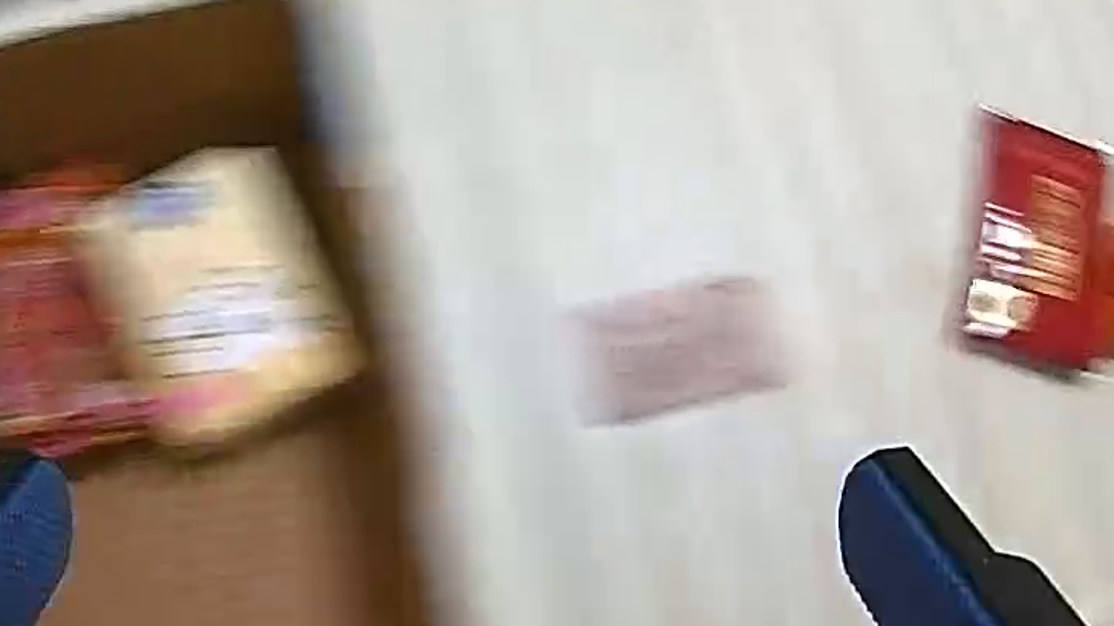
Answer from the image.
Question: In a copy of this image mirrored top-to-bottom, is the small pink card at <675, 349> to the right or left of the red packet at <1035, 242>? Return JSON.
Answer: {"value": "left"}

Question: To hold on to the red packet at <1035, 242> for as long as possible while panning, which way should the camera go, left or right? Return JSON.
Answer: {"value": "right"}

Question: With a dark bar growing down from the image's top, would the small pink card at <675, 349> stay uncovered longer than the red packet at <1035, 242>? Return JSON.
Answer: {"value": "yes"}

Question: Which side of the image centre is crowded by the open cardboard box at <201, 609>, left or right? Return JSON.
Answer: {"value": "left"}

